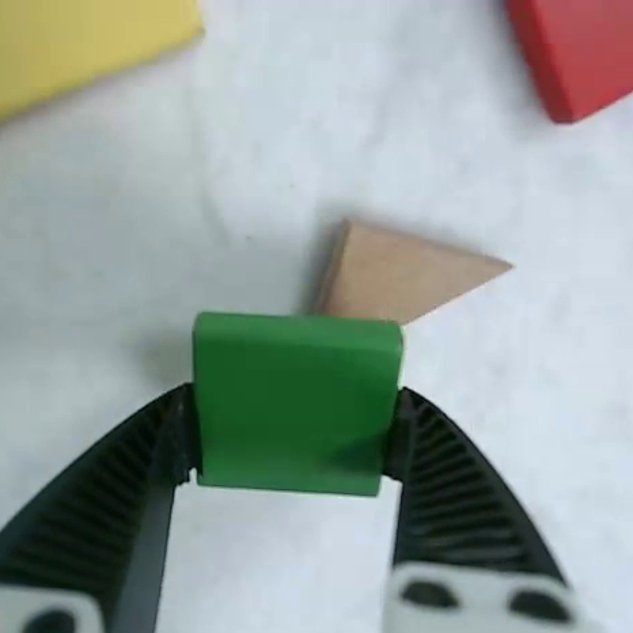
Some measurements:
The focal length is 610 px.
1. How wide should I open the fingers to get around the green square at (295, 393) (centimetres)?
3.7 cm
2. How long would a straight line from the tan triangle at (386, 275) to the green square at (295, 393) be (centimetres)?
3.1 cm
